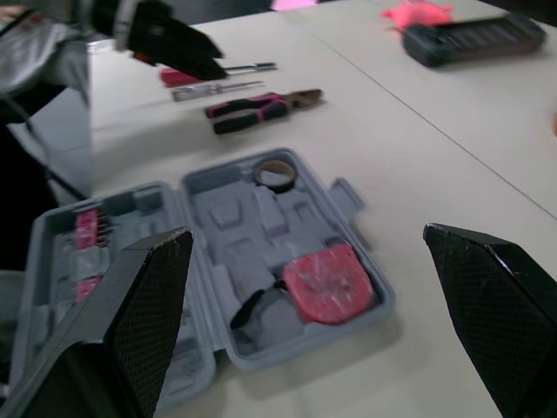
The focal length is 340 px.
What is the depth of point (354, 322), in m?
0.23
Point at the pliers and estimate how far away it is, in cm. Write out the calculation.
Position in the image: (270, 106)
Endpoints: (223, 118), (322, 93)
Apparent size = √((322 - 223)² + (118 - 93)²) = 102 px
Real size ≈ 13.3 cm
Depth = focal length × real size / apparent size = 340 × 13.3 / 102 = 44.3 cm
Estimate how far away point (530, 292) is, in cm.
6.2
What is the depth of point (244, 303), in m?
0.24
